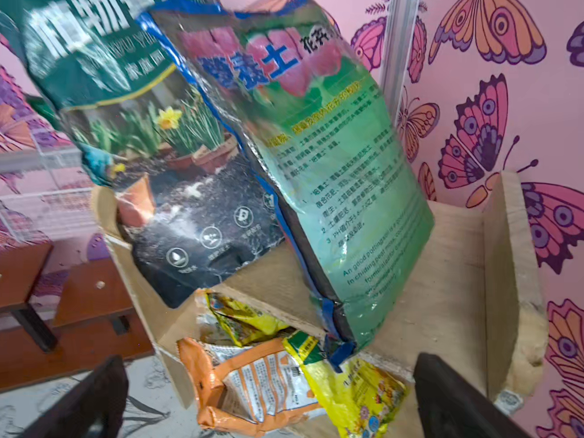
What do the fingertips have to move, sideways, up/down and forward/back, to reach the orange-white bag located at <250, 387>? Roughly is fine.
3 centimeters to the left / 23 centimeters down / 15 centimeters forward
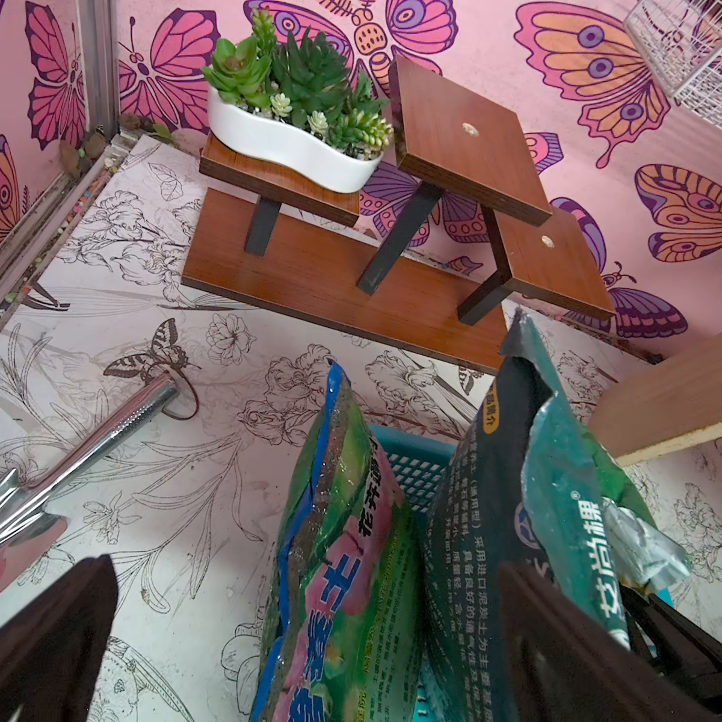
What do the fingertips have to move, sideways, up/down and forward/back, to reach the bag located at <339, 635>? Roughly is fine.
2 centimeters to the right / 14 centimeters down / 7 centimeters forward
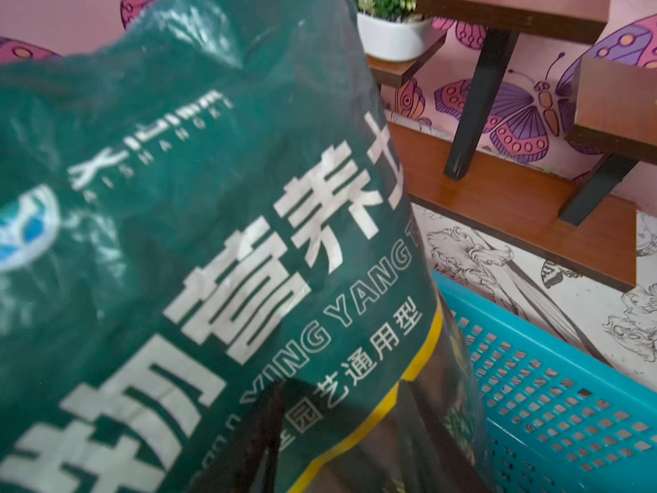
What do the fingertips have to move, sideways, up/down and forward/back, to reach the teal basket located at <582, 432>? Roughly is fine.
18 centimeters to the right / 12 centimeters down / 6 centimeters forward
